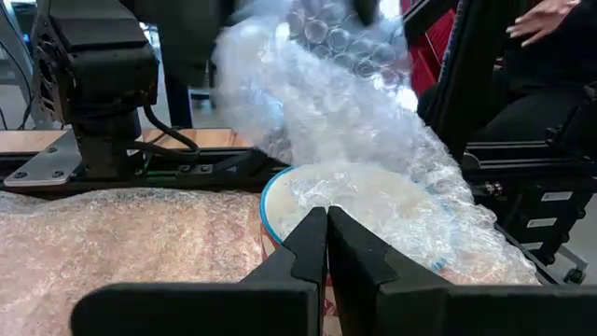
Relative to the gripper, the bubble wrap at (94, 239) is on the left.
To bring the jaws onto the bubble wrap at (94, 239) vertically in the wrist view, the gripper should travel 80 mm down.
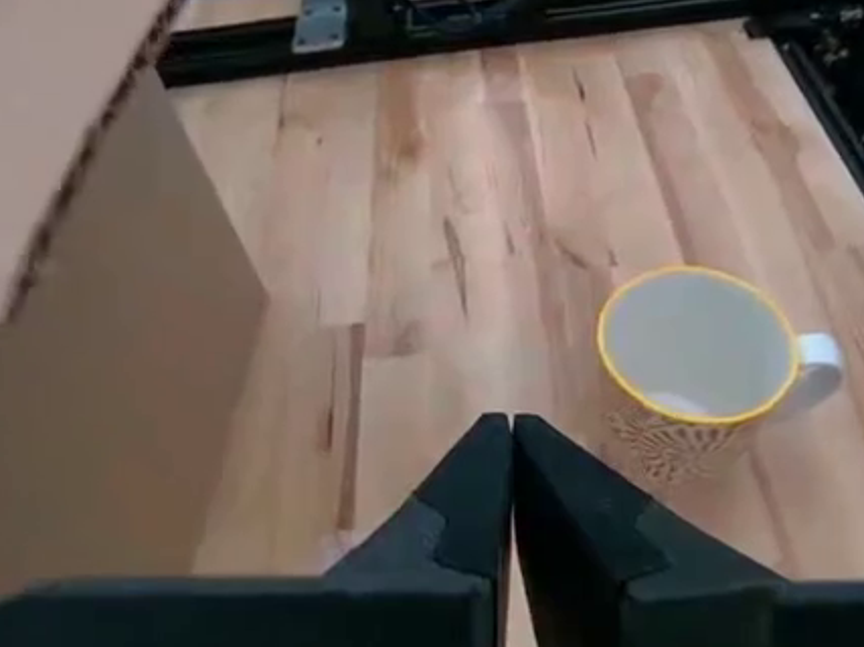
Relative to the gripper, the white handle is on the right.
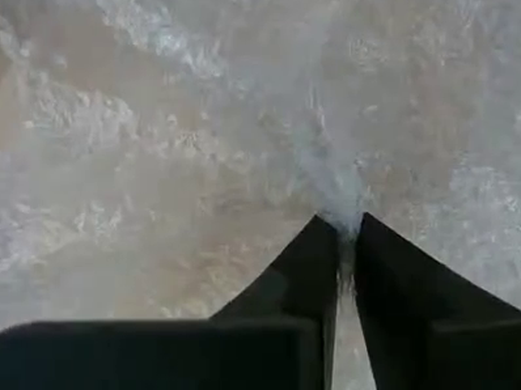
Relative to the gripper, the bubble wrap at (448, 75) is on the right.
